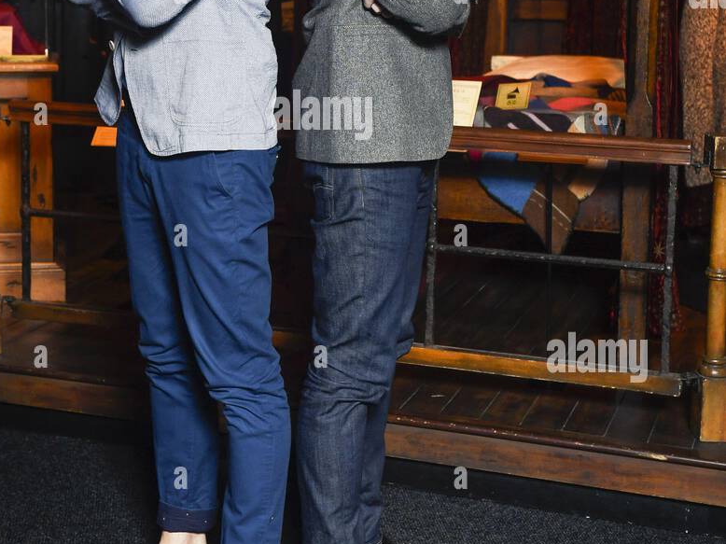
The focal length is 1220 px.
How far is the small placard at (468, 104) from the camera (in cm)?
371.9
